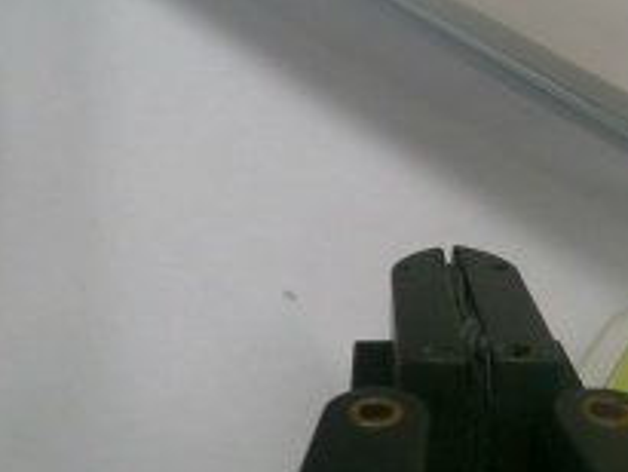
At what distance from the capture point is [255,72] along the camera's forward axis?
0.206 m

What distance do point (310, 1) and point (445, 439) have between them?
6.72 inches

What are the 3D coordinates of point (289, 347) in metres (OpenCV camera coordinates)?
(-0.006, 0.028, 0.164)

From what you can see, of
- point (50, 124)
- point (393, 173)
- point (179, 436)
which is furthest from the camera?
point (50, 124)

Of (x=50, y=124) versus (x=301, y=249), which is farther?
(x=50, y=124)

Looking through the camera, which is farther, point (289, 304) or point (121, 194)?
point (121, 194)

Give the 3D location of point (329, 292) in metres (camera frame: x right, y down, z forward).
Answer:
(0.004, 0.014, 0.169)

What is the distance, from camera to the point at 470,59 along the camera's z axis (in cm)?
19.4

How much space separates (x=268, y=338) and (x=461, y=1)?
0.106 meters

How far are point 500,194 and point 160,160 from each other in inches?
3.79

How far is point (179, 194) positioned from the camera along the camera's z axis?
0.626 ft

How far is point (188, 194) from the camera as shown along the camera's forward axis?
0.190 m

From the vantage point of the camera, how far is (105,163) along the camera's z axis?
0.657 ft

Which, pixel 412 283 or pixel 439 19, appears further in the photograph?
pixel 439 19

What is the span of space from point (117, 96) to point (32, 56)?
37 mm

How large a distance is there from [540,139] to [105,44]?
0.139 meters

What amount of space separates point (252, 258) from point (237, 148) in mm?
36

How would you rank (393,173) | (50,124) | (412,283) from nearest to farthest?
(412,283) → (393,173) → (50,124)

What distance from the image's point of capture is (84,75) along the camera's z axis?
21.8cm

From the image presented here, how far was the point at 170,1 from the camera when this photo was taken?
226 mm

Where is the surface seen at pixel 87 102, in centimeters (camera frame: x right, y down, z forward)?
(-6.8, -4.0, 21.2)

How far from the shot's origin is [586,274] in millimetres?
158

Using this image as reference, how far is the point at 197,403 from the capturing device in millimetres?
162
